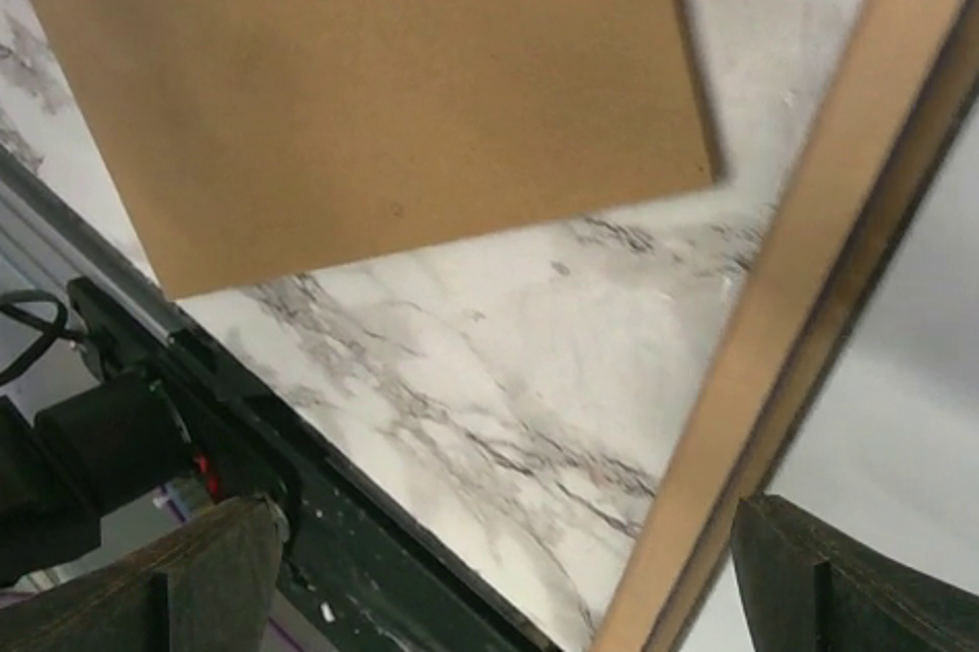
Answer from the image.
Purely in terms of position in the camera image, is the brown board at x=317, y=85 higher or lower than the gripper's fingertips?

The brown board at x=317, y=85 is higher in the camera image.

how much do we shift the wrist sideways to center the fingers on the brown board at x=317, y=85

Maybe 6.3 cm to the left.

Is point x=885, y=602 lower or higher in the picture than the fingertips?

In the picture, point x=885, y=602 appears lower than the fingertips.

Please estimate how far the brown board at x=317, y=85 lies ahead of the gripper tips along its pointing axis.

The brown board at x=317, y=85: 16.5 cm.

